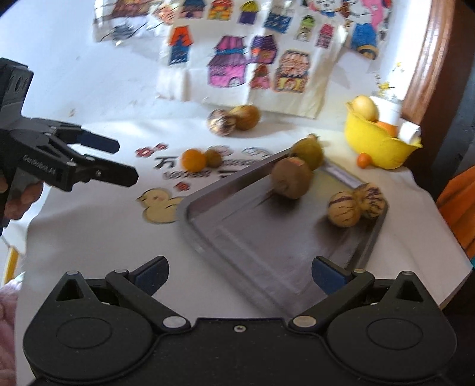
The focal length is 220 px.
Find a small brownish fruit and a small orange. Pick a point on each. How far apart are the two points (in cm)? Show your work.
Small brownish fruit: at (213, 157), depth ~ 31.0 cm
Small orange: at (194, 160), depth ~ 29.4 cm
Offset across the image ~ 2.6 cm
Depth offset = 31.0 - 29.4 = 1.6 cm
Distance = sqrt(offset across the image**2 + depth offset**2) = sqrt(2.6**2 + 1.6**2) = 3.1 cm
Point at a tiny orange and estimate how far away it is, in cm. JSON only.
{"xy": [364, 160], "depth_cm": 40.4}
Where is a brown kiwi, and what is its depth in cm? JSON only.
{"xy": [292, 177], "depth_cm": 27.4}
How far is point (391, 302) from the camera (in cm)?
5.6
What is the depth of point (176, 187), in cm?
28.1
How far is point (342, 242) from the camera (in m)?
0.26
